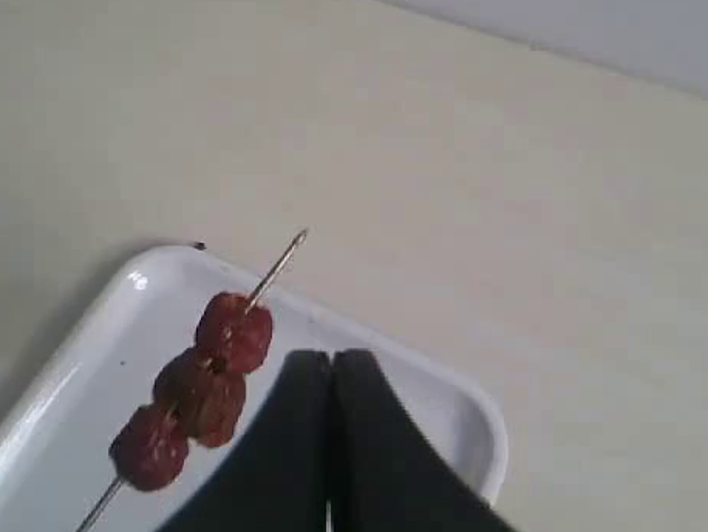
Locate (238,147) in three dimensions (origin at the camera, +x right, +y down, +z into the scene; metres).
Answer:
(-0.062, -0.064, 0.407)

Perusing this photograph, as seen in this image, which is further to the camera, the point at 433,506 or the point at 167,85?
the point at 167,85

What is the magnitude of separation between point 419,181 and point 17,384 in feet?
0.70

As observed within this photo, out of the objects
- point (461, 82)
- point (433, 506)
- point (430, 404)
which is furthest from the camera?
point (461, 82)

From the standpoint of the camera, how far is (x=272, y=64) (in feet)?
1.43

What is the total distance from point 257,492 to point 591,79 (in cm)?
38.8

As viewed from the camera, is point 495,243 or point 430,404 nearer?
point 430,404

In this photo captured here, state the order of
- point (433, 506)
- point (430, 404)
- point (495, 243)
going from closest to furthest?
1. point (433, 506)
2. point (430, 404)
3. point (495, 243)

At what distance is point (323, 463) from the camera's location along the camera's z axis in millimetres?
95

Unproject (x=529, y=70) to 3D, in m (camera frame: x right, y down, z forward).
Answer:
(0.099, -0.110, 0.425)

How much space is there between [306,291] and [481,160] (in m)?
0.12

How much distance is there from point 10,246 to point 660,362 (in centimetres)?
31.5

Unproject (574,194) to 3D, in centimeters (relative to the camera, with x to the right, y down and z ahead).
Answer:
(11.0, -3.6, 38.3)

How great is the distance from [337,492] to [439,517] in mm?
28

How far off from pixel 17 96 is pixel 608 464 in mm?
365

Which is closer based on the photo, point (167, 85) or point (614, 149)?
point (614, 149)

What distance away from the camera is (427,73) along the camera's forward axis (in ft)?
1.40

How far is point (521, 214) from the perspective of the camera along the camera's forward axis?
0.38 meters

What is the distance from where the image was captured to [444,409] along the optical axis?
33.2 cm

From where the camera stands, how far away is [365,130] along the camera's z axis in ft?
1.34

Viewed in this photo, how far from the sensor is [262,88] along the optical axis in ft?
1.40

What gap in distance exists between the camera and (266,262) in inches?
14.69

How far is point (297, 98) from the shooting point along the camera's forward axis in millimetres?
422
